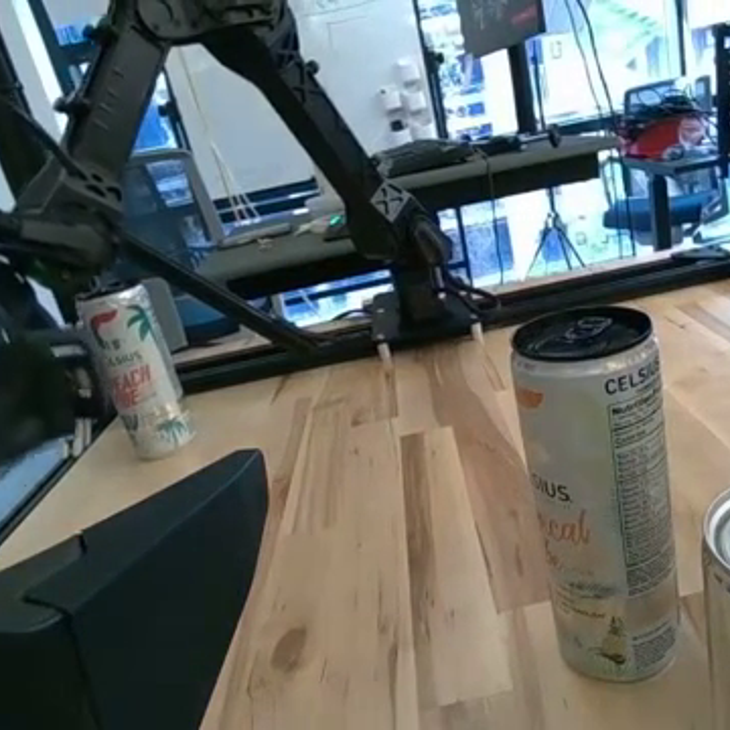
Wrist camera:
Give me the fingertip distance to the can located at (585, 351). 0.13 meters
